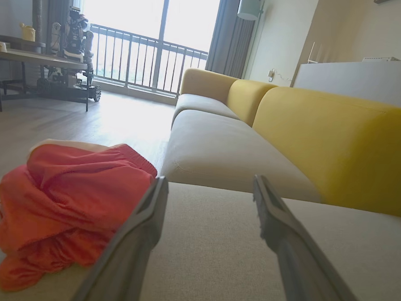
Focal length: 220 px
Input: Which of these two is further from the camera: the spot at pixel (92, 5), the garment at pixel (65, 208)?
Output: spot at pixel (92, 5)
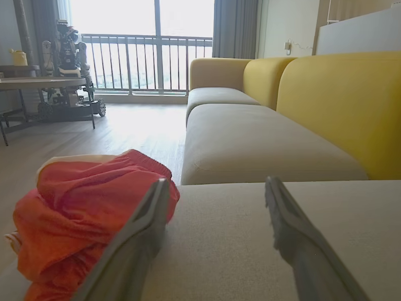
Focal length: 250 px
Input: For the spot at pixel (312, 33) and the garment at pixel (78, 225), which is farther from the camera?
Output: spot at pixel (312, 33)
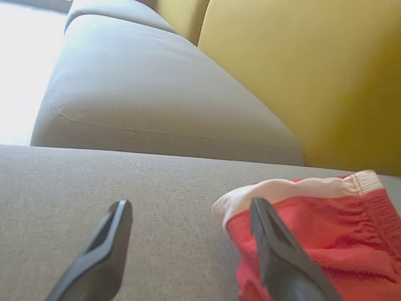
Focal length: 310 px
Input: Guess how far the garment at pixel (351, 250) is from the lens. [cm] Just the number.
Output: 19
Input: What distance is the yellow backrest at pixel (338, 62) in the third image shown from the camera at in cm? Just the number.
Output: 71
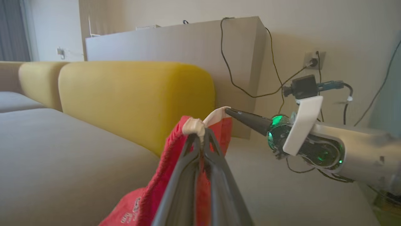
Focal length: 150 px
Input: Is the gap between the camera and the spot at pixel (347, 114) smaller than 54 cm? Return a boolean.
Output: False
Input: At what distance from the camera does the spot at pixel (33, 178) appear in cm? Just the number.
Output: 37
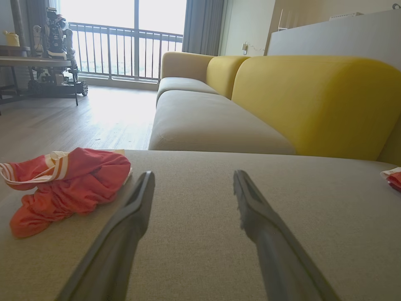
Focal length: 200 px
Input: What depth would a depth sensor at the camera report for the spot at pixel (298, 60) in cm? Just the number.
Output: 99
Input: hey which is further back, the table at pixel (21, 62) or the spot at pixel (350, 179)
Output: table at pixel (21, 62)
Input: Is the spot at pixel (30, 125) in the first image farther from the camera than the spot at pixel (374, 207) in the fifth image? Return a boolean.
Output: True
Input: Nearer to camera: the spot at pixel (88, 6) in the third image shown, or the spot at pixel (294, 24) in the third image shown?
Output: spot at pixel (294, 24) in the third image shown
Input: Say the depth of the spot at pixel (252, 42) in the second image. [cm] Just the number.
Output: 370
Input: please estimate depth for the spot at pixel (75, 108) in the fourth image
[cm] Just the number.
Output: 98
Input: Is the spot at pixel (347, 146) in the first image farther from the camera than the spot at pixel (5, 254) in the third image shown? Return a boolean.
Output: True
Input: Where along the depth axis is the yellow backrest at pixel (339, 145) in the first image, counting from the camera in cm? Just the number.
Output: 79
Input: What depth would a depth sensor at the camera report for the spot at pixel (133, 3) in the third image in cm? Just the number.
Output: 224
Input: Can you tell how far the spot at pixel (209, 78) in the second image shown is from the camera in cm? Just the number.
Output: 299
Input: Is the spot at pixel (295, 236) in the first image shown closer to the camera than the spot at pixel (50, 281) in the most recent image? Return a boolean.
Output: True
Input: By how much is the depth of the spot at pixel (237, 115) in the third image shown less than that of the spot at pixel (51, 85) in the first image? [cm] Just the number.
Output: 189
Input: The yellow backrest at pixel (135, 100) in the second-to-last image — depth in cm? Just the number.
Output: 66
